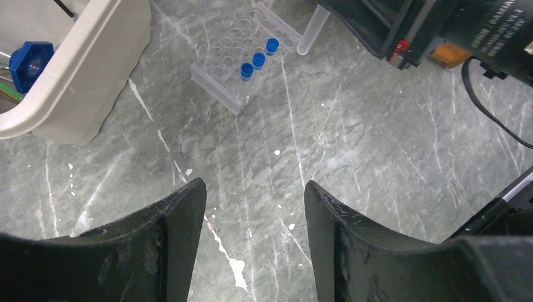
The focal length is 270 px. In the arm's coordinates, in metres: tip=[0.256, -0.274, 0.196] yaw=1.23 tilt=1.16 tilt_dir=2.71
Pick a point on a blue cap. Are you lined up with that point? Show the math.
Blue cap: at (273, 43)
Where the gripper would land if lowered straight down: (226, 206)
Gap right in the picture ≈ 0.033 m
Gap up in the picture ≈ 0.164 m
Picture right, in the arm's axes = (cos(yaw), sin(yaw)) = (cos(1.23), sin(1.23)) = (0.334, 0.942)
Picture up, in the arm's axes = (-sin(yaw), cos(yaw)) = (-0.942, 0.334)
Move = gap right · picture right + gap up · picture up = 0.033 · (0.334, 0.942) + 0.164 · (-0.942, 0.334) = (-0.143, 0.086) m
Goal = tip + move = (0.256, -0.274) + (-0.143, 0.086) = (0.113, -0.188) m
Distance to move = √((-0.143)² + 0.086²) = 0.167 m
Lined up (within 0.02 m)? 0.167 ≥ 0.02, so no
